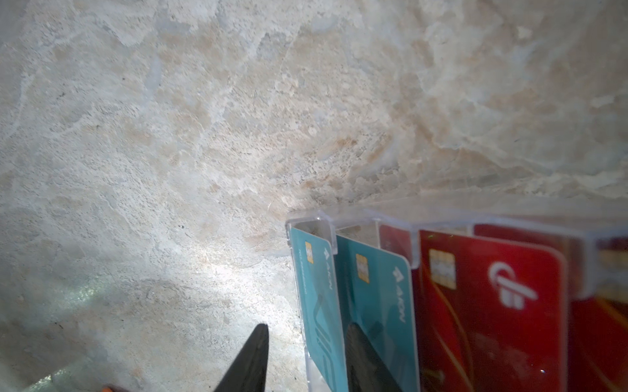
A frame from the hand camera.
Question: Should the gripper be moved down or up in the picture so that it moves away from the teal credit card at (x=374, y=271)?
Answer: Down.

Question: I need the gripper to get away from the teal-blue plastic card at (x=315, y=266). In the image, should it go down or up?
Answer: Down.

Question: Need to move the gripper toward the teal credit card at (x=374, y=271) — which way sideways should it go?
Answer: Right.

